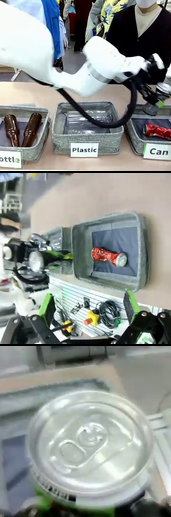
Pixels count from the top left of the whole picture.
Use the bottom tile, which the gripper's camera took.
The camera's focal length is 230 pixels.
The silver-topped can at column 89, row 445 has a depth from the camera of 103 mm.
As for the spot at pixel column 71, row 513 and the spot at pixel column 153, row 421, the farther away is the spot at pixel column 153, row 421.
The z-distance from the camera to the spot at pixel column 20, row 448 is 364 mm.
As far as I can tell, the spot at pixel column 82, row 449 is 102 mm from the camera.
Looking through the camera, the spot at pixel column 130, row 379 is about 1523 mm away.
The estimated distance from the spot at pixel column 82, row 449 to the silver-topped can at column 89, row 445 is 4 mm.
The spot at pixel column 112, row 363 has a depth from the camera of 1591 mm.
